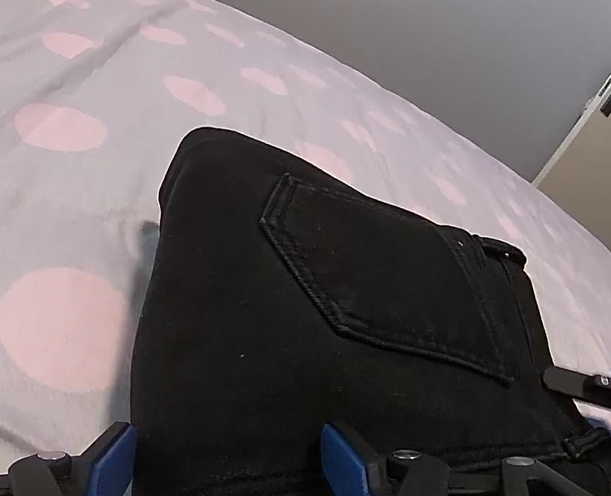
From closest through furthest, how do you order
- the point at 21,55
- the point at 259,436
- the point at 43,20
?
1. the point at 259,436
2. the point at 21,55
3. the point at 43,20

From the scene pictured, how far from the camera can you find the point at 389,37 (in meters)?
1.80

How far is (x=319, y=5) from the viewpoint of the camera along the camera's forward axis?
5.677 feet

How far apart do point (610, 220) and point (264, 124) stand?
2.19 m

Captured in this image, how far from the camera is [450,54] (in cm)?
183.2

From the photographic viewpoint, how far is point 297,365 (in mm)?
157

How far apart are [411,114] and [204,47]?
1.677 feet

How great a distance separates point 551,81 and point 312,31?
38.39 inches

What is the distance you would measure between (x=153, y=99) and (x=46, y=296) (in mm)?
266

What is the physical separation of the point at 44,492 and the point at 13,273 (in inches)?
6.55

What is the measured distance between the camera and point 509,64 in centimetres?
184.6

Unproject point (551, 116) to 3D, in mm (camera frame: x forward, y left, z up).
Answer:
(1941, -1027, 561)

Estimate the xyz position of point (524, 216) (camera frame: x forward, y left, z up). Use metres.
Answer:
(0.896, -0.403, 0.066)

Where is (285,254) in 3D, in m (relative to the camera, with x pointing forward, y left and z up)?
(0.192, 0.007, -0.003)

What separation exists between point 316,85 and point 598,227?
6.332 feet

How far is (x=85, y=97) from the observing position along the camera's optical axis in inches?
14.76

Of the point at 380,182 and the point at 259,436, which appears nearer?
the point at 259,436

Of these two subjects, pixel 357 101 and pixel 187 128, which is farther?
pixel 357 101

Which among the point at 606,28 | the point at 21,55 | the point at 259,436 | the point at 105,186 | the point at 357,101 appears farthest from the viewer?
the point at 606,28

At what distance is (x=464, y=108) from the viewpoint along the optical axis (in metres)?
1.94

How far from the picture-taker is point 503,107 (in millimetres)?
1933

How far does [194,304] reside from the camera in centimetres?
17.0
